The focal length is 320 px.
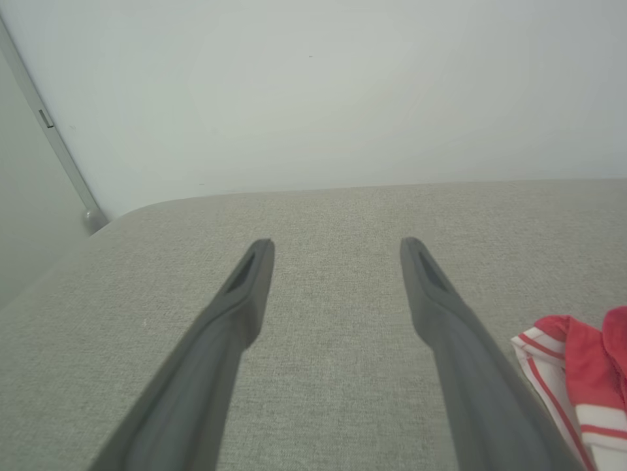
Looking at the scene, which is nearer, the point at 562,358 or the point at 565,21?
the point at 562,358

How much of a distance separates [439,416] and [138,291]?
0.914ft

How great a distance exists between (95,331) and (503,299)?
0.331 metres

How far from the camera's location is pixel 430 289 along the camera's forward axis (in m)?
0.079

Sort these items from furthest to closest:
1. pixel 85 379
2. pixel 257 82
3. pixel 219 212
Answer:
pixel 257 82 > pixel 219 212 > pixel 85 379

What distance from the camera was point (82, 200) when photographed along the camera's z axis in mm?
786

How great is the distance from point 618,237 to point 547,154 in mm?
366

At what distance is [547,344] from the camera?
0.172 metres

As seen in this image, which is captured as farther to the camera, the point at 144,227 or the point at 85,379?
the point at 144,227

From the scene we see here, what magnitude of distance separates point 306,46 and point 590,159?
57.3cm

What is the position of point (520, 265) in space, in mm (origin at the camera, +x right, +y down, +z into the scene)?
(179, 27, 258)

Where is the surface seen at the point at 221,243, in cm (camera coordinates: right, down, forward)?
(-10.0, 0.8, 36.6)

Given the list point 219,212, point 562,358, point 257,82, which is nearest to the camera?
point 562,358

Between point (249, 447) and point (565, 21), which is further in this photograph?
point (565, 21)

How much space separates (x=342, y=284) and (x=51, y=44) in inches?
29.25

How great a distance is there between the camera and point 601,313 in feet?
0.675

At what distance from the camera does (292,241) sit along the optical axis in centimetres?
34.5

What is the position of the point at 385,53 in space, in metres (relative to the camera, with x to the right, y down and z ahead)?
(0.122, -0.310, 0.520)

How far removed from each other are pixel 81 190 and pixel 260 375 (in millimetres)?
777

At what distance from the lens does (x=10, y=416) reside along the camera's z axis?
23.0 cm

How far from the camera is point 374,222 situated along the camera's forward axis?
35.4 centimetres

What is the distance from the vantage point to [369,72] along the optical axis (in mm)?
542

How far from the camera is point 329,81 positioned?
1.848 ft
